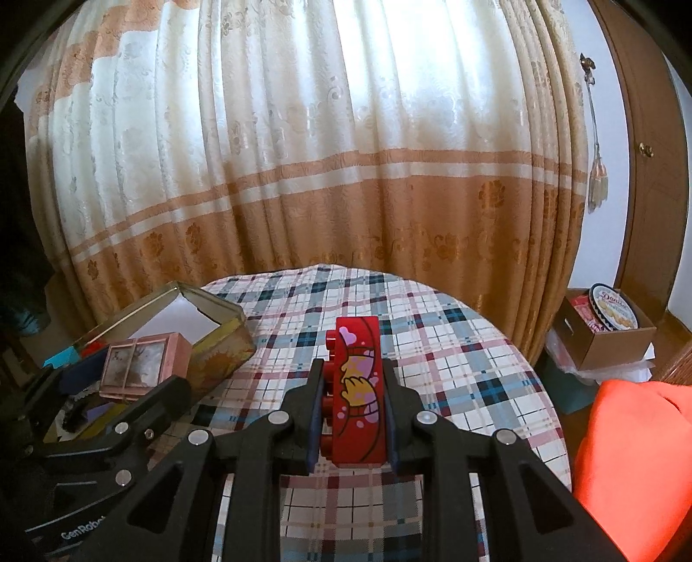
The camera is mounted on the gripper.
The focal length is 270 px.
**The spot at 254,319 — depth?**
33.0 cm.

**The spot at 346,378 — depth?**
9.7 cm.

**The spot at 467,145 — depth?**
49.3 cm.

